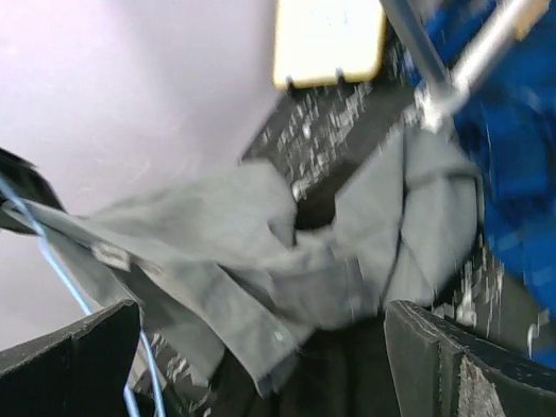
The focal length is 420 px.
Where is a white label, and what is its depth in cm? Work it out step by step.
Position in the image: (107, 254)
Edges: (92, 248), (129, 263)
Apparent size = √((129 − 92)² + (263 − 248)²) = 40 px
Actual size ≈ 3.4 cm
Depth = focal length × actual size ÷ apparent size = 420 × 3.4 ÷ 40 = 35.7 cm
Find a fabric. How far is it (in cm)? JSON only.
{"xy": [200, 302], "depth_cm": 31.1}
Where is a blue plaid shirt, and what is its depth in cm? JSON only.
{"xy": [542, 124], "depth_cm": 33.8}
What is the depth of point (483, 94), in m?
0.454
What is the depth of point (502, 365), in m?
0.085
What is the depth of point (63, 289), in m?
0.794
